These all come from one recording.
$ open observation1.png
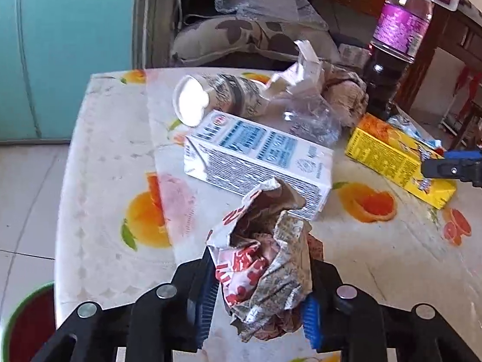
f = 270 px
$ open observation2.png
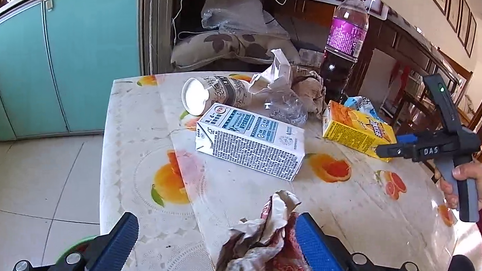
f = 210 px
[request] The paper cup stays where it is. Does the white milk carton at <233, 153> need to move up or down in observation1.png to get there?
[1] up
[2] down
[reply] 1
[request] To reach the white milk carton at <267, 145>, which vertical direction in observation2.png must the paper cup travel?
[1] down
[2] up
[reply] 1
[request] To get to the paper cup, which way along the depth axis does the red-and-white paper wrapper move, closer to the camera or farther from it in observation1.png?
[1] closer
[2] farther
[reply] 2
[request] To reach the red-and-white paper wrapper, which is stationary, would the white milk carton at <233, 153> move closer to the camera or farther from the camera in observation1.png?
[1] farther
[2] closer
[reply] 2
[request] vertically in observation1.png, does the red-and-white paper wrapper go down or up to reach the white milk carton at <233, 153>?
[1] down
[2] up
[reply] 2
